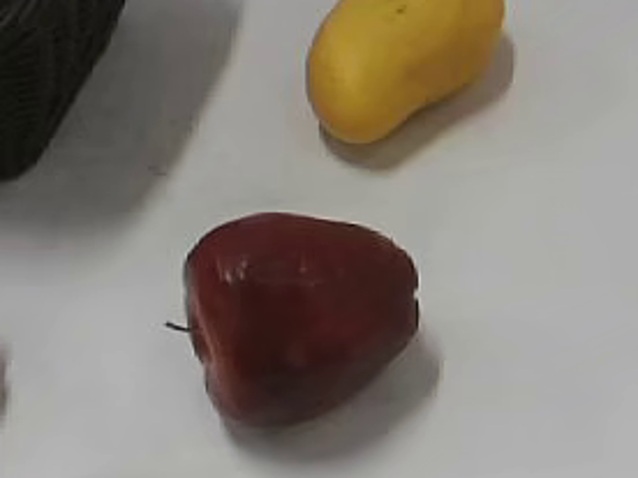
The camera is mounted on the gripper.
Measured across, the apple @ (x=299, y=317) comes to 3.3 inches.
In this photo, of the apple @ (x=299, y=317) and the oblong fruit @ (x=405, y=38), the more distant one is the oblong fruit.
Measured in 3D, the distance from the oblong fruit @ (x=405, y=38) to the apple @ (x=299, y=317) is 7.0 inches.
